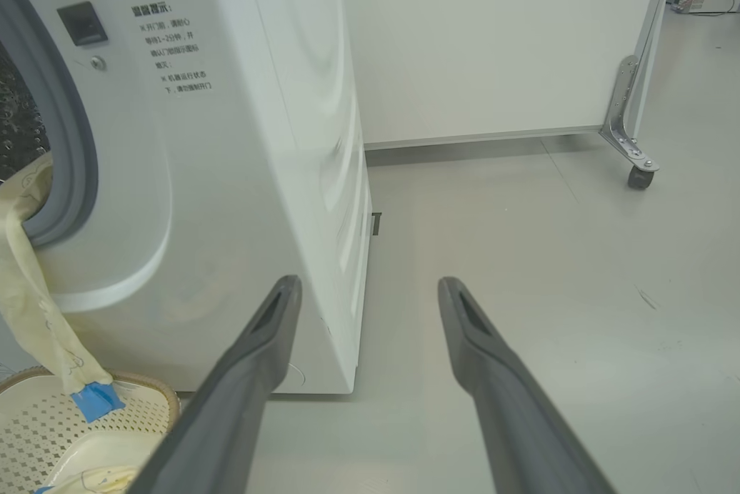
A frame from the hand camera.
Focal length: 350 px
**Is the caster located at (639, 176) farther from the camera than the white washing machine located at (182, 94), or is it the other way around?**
The caster.

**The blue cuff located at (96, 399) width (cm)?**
3.9 cm.

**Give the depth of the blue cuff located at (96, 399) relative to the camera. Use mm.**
345 mm.

